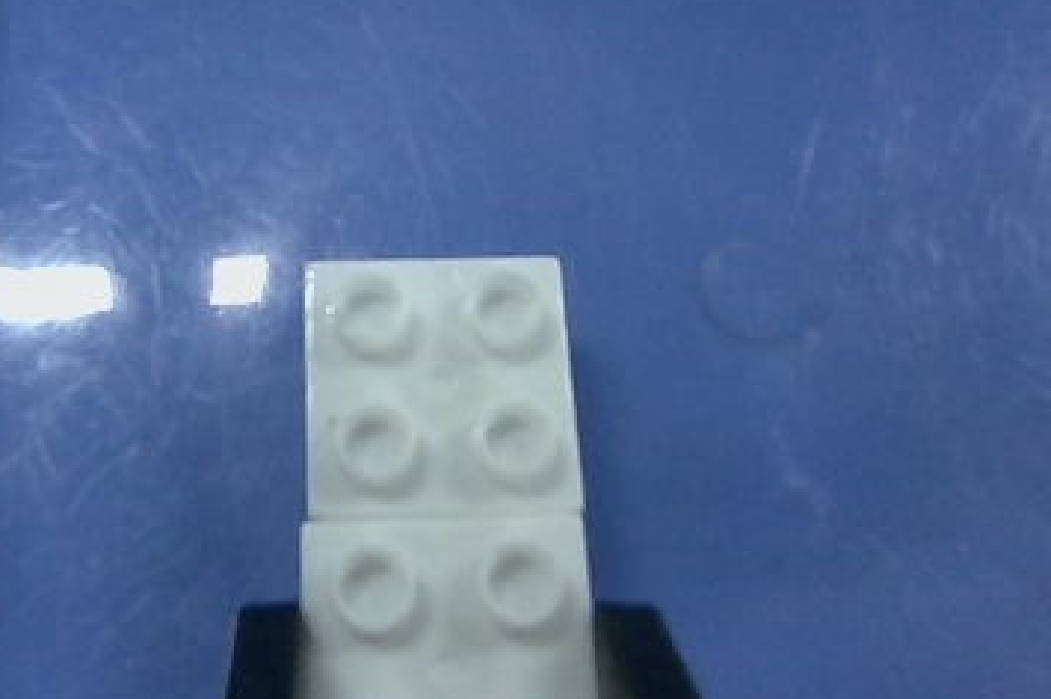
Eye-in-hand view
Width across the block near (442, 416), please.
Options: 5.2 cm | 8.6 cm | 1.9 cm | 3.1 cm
3.1 cm

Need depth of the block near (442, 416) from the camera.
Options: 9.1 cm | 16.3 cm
16.3 cm

